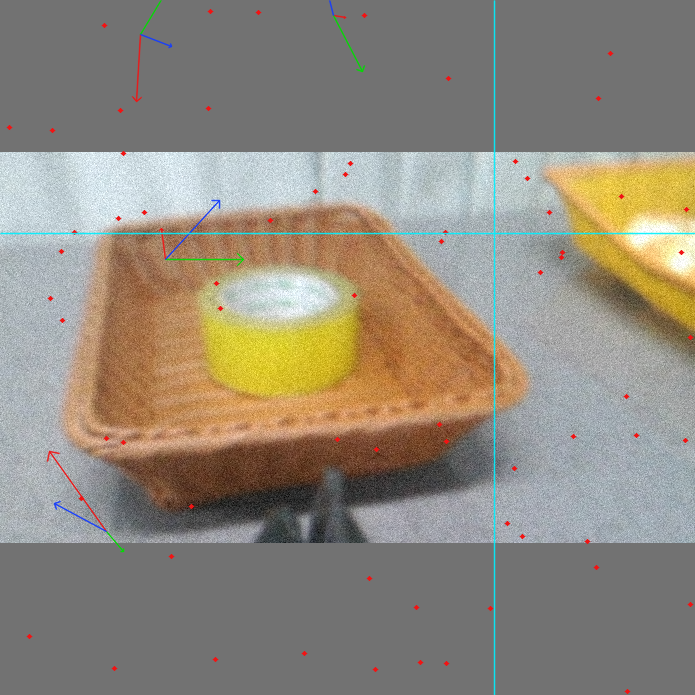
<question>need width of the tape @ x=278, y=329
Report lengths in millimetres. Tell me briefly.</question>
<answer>Looks like 105 millimeters.</answer>
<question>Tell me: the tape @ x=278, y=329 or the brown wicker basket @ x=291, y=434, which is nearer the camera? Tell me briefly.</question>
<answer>Closer: the brown wicker basket</answer>
